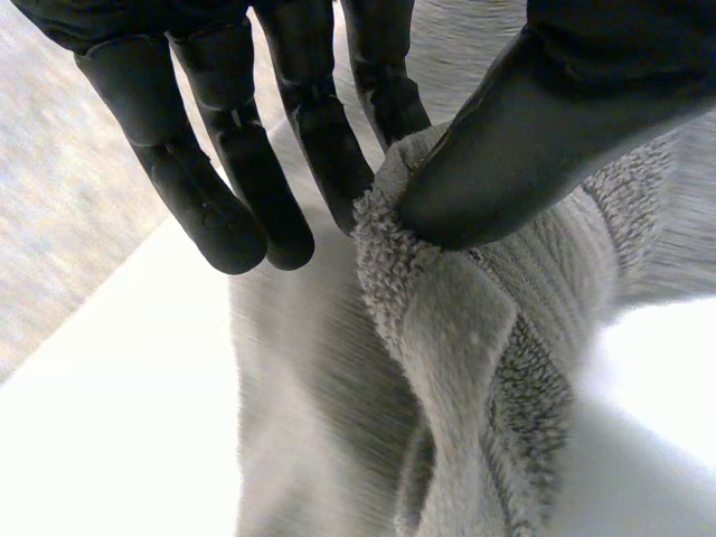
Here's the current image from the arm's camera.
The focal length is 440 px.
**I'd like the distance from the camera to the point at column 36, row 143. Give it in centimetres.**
Approximately 54.0 centimeters.

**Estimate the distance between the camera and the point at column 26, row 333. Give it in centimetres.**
It's about 57.8 centimeters away.

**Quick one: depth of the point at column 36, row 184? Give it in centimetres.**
The camera is 54.8 centimeters from the point at column 36, row 184.

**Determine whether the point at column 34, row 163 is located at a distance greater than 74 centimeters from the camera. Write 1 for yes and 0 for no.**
0

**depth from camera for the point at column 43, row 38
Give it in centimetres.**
Roughly 52.2 centimeters from the viewpoint.

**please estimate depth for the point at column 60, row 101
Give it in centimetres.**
Somewhere near 54.4 centimeters.

